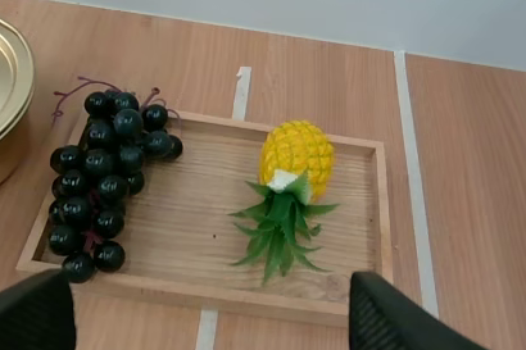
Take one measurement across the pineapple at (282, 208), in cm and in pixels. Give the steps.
Real size ≈ 11.1 cm
Opposite edges: (279, 125), (286, 274)
Size in the image = √((286 - 279)² + (274 - 125)²) = 149 px
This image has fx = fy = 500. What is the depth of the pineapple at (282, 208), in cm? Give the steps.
Distance from the camera = focal length × real size / size in the image = 500 × 11.1 / 149 = 37.2 cm
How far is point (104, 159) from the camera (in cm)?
34.3
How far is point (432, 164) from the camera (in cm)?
45.7
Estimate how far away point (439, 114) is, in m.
0.495
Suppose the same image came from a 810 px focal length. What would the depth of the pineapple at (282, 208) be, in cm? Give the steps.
Distance from the camera = focal length × real size / size in the image = 810 × 11.1 / 149 = 60.3 cm
